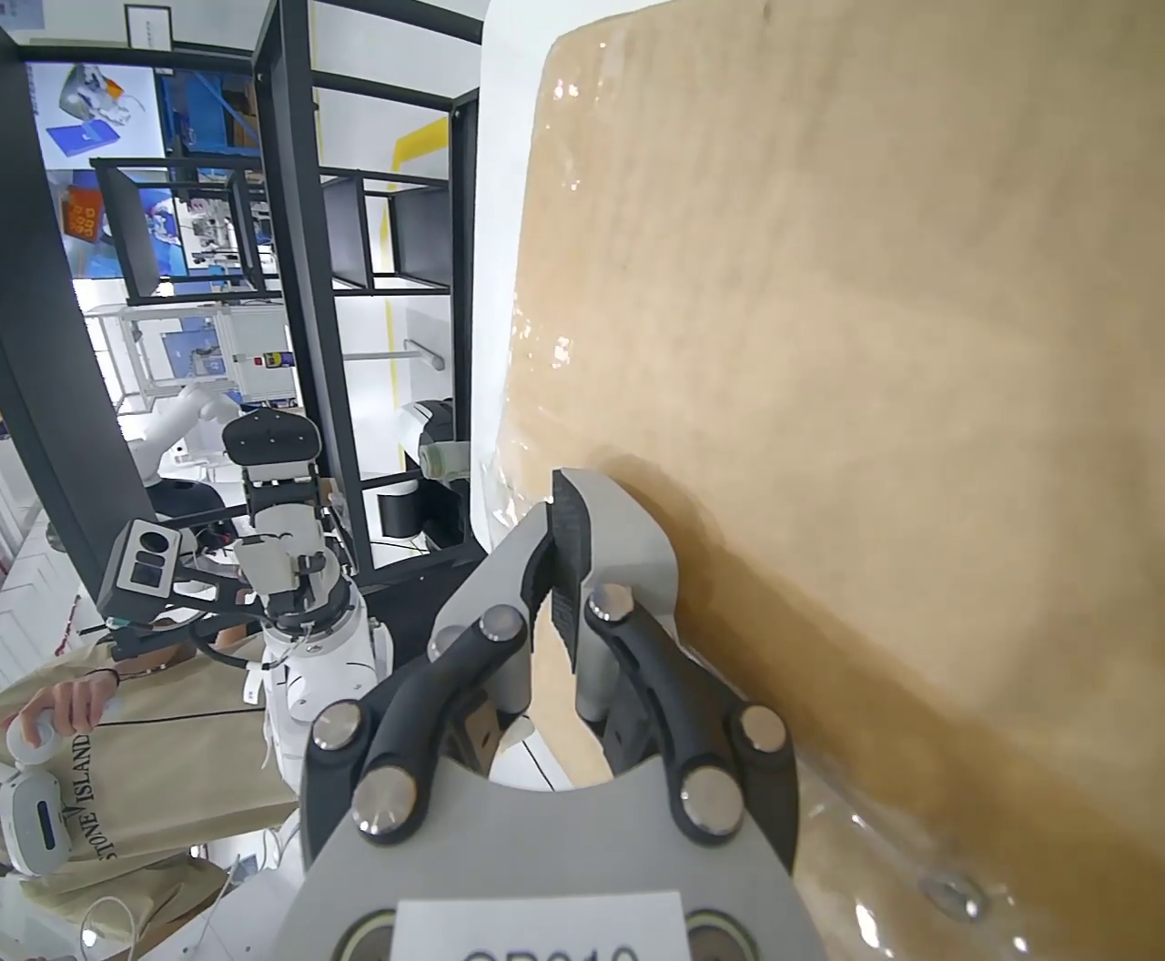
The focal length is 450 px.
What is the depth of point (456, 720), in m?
0.074
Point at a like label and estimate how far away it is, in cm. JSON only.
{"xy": [541, 929], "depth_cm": 5.3}
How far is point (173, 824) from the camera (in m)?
0.626
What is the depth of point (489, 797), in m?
0.062
